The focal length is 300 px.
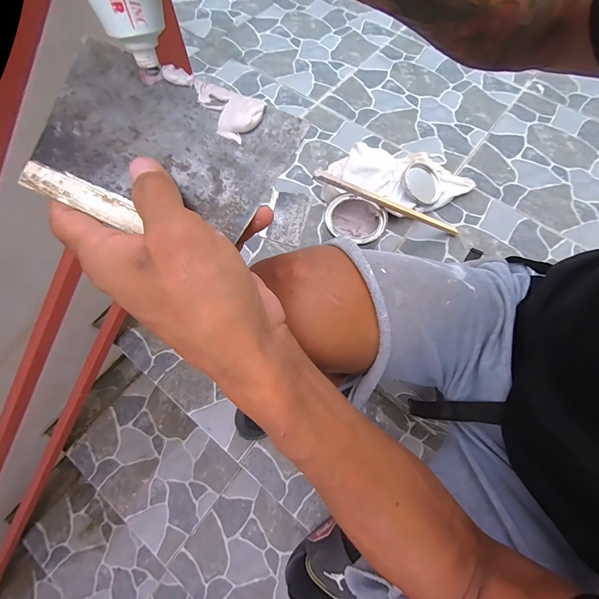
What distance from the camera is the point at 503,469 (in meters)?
0.318

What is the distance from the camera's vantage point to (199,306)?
4.91 inches

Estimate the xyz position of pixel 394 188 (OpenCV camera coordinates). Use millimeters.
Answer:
(196, -229, 626)

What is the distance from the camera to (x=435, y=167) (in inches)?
26.06

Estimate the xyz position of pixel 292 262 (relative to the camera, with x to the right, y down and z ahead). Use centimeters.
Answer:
(-0.5, -2.7, 22.1)

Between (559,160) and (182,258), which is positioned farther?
(559,160)

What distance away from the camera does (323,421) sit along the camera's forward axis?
0.533 ft

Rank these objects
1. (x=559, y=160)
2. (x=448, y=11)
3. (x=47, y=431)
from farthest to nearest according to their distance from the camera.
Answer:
(x=47, y=431)
(x=559, y=160)
(x=448, y=11)

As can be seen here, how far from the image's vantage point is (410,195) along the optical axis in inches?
23.99

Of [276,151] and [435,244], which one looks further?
[435,244]

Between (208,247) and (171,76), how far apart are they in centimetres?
11.2

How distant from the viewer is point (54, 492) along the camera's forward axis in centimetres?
90.3

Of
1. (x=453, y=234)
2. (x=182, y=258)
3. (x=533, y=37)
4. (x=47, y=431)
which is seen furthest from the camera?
(x=47, y=431)

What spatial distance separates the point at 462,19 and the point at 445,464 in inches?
17.47

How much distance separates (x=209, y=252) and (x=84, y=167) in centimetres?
10.1

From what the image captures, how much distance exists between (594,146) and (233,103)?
3.219 feet

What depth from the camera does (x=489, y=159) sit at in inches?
27.98

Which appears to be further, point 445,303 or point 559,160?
point 559,160

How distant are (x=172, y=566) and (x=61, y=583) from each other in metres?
0.424

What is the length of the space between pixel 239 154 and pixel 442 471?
0.415m

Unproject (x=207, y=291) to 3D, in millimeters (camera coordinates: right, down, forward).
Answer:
(-38, -3, 125)

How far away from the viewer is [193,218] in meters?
0.128

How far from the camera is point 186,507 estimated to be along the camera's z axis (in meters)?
0.742
